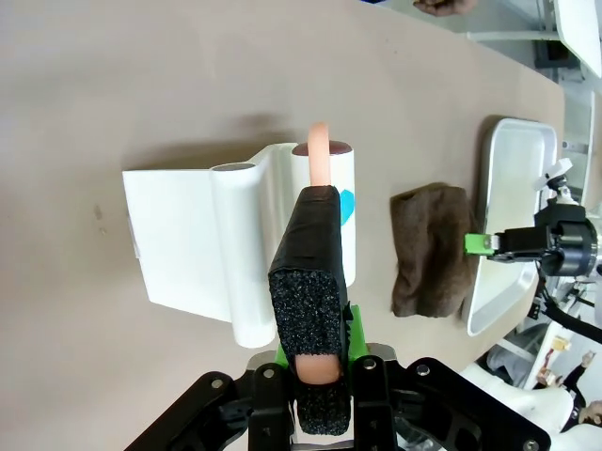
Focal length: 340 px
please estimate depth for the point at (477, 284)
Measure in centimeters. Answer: Roughly 50.2 centimeters.
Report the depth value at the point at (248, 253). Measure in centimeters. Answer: I'd say 17.6 centimeters.
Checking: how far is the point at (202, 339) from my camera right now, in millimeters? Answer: 284 millimeters or so.
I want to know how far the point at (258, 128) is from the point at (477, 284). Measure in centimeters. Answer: Around 42.9 centimeters.
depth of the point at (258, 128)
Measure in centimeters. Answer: That's 25.4 centimeters.
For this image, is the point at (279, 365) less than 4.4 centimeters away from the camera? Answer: no
